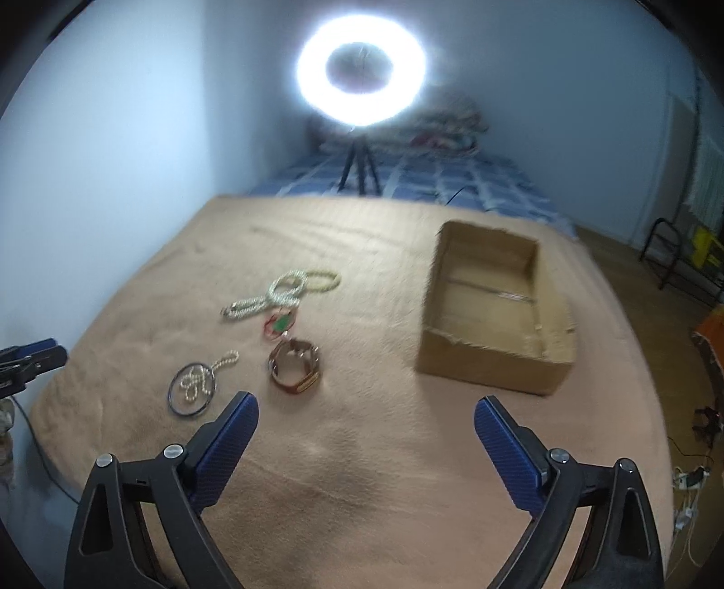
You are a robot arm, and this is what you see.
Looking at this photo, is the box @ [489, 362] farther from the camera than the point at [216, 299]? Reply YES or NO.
NO
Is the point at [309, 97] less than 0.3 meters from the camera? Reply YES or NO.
NO
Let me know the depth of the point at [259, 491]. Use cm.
19.8 centimeters
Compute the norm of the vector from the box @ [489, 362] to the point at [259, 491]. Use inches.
9.5 inches
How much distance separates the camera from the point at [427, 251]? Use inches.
18.1 inches
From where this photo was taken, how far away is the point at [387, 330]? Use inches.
13.1 inches
